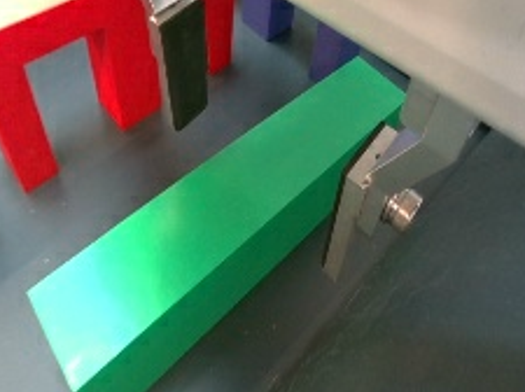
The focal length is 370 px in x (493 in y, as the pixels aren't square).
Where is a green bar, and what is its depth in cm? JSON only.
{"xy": [115, 318], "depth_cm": 13.1}
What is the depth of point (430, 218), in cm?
19.3
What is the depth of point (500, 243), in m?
0.150
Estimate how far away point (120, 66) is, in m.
0.204
